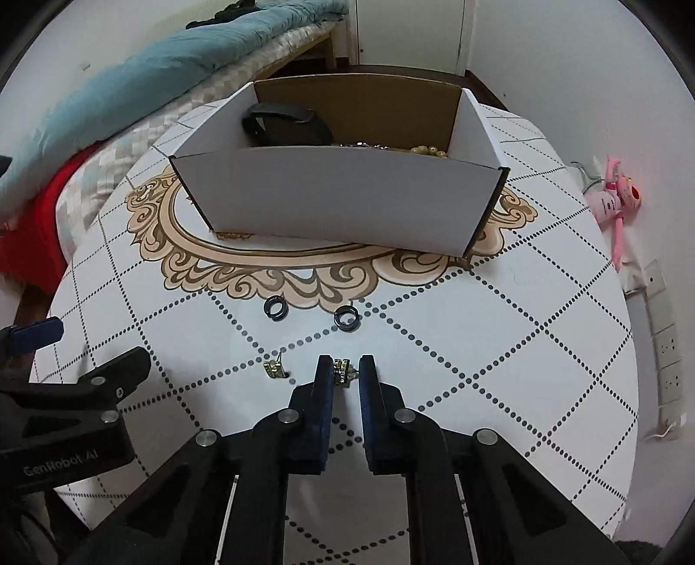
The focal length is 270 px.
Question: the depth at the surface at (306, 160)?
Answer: 11.1 centimeters

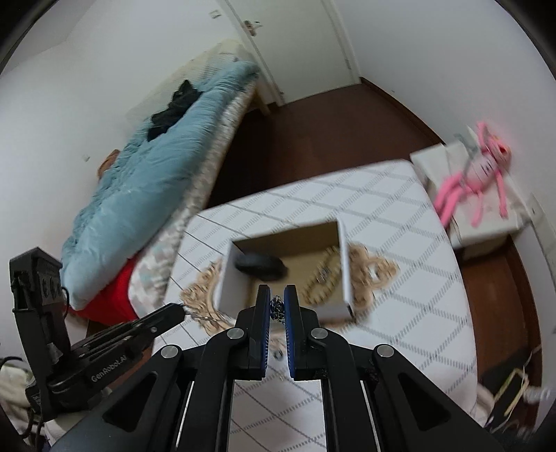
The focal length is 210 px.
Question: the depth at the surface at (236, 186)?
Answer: 138.1 centimeters

